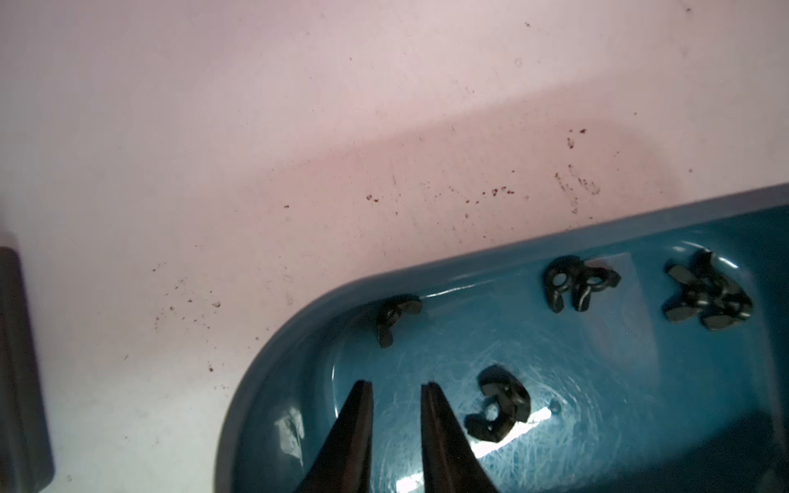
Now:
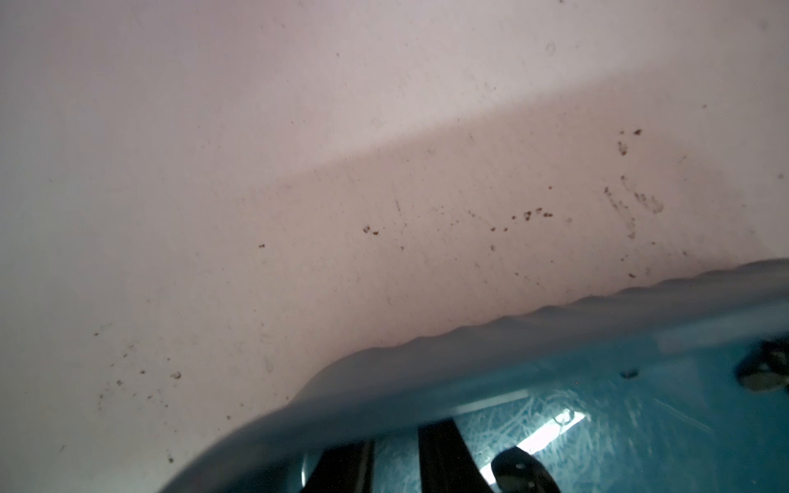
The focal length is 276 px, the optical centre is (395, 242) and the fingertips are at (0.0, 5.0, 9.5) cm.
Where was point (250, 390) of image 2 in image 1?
[274, 318]
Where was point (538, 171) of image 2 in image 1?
[504, 158]
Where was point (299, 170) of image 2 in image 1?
[317, 148]
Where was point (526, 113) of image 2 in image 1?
[497, 112]
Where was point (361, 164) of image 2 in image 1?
[366, 146]
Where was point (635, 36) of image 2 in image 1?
[585, 55]
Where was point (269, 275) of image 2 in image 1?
[291, 229]
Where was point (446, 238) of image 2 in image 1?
[431, 206]
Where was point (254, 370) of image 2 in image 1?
[278, 302]
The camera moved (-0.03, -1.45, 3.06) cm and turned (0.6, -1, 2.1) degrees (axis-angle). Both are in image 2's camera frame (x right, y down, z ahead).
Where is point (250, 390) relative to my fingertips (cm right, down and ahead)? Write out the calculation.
Same point in image 1: (274, 318)
Lens distortion: small
Corrected for the turn = (274, 318) rotated by (-0.6, 1, -2.1) degrees = (282, 325)
Shift in y = 325 - 390 = -65 px
Pixels from centre = 325 - 242 = 83 px
Depth = (focal length × move down - pixels from centre × move ahead) / shift = (276 × (-1.45) - 83 × 3.06) / (-65) = (-400.2 - 253.98) / (-65) = -654.18 / (-65) = 10.1 cm
Right of the camera ≈ -5.3 cm
Down from the camera ≈ 5.1 cm
From the fingertips = (right, down, depth) - fingertips = (-5.3, 5.1, 10.1) - (0.0, 5.0, 9.5) = (-5.3, 0.1, 0.6) cm
Would the fingertips close on that exact spot? no
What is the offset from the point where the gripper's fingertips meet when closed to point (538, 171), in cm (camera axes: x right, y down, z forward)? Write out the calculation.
Same point in image 1: (504, 158)
Lens distortion: small
Corrected for the turn = (504, 158) rotated by (-0.6, 1, -2.1) degrees = (506, 157)
Shift in x = 506 - 538 = -32 px
Pixels from centre = 506 - 395 = 111 px
Depth = (focal length × move right - pixels from centre × move ahead) / shift = (276 × (-0.03) - 111 × 3.06) / (-32) = (-8.28 - 339.66) / (-32) = -347.94 / (-32) = 10.9 cm
Right of the camera ≈ 5.7 cm
Down from the camera ≈ -2.6 cm
From the fingertips = (right, down, depth) - fingertips = (5.7, -2.6, 10.9) - (0.0, 5.0, 9.5) = (5.7, -7.6, 1.4) cm
Would the fingertips close on that exact spot? no
